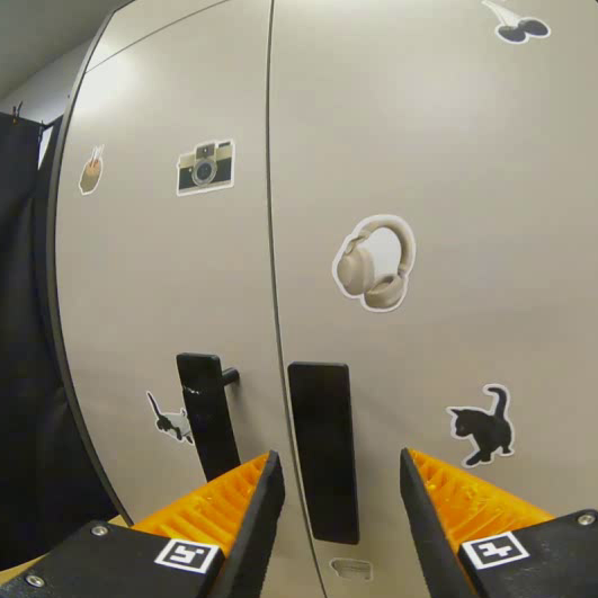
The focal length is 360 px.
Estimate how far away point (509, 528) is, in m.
0.071
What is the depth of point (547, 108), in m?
0.152
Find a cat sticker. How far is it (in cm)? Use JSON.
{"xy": [481, 427], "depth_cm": 17.5}
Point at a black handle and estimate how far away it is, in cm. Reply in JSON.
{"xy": [205, 376], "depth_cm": 18.9}
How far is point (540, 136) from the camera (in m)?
0.156
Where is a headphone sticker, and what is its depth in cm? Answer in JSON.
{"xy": [381, 292], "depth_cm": 18.8}
